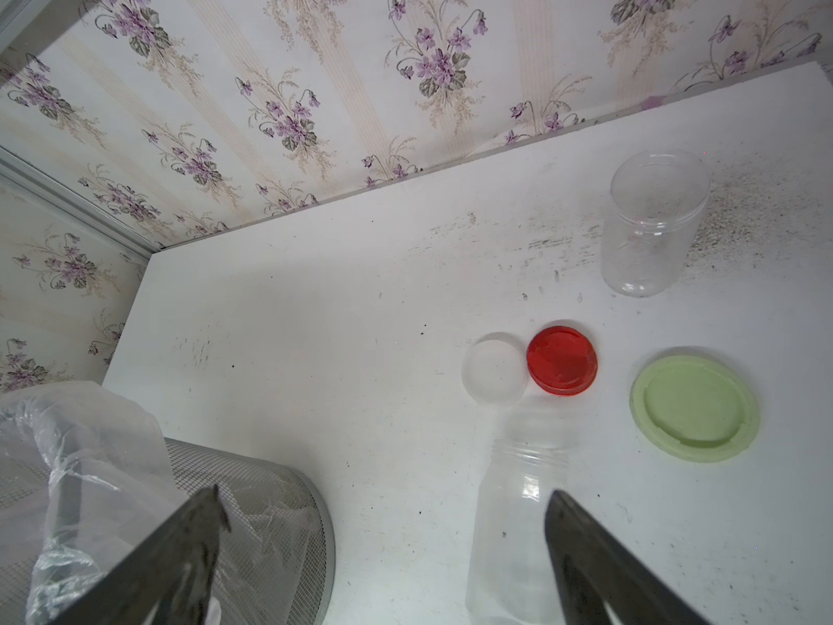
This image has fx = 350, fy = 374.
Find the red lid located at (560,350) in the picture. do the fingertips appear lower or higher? lower
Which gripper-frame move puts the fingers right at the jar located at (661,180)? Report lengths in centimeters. right by 21.3, then up by 5.1, then forward by 21.8
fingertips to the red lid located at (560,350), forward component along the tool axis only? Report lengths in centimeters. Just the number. 23.3
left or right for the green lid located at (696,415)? right
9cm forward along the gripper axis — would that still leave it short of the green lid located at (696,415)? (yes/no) yes
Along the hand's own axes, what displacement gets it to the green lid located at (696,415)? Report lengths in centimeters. right by 26.0, then down by 11.3, then forward by 16.2
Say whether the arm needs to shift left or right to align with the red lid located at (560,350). right
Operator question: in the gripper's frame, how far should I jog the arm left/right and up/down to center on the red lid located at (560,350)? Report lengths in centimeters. right by 17.8, then down by 10.0
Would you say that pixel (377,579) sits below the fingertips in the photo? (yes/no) yes
